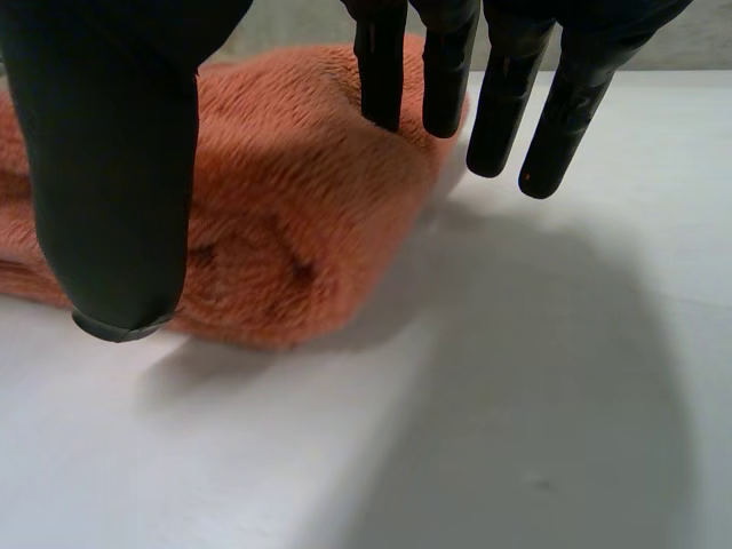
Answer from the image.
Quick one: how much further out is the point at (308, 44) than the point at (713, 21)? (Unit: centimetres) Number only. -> 27.0
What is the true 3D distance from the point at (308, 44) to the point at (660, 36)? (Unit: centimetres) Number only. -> 51.4
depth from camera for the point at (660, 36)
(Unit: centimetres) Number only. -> 52.1
